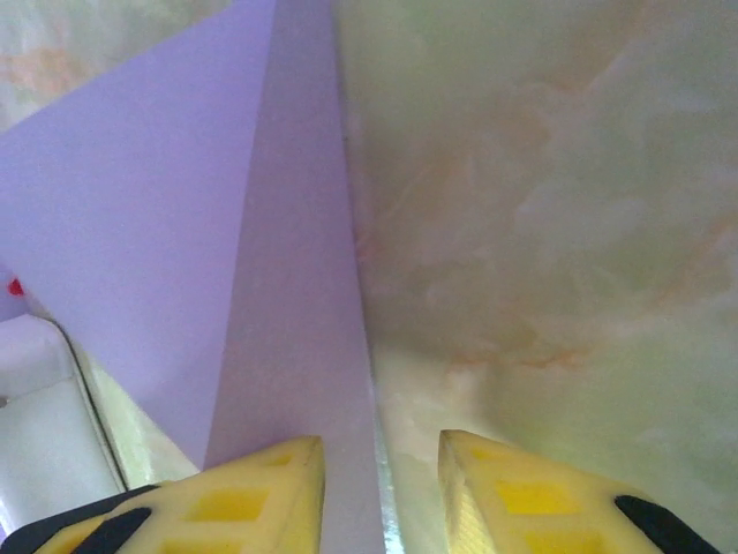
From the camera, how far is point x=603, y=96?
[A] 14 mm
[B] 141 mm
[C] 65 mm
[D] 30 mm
C
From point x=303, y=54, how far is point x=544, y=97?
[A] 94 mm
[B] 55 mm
B
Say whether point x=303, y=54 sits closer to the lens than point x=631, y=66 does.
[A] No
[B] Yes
A
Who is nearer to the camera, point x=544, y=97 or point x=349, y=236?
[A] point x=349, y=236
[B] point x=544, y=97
B
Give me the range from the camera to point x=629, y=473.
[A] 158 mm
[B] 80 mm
B
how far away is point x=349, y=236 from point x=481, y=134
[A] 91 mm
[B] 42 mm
B
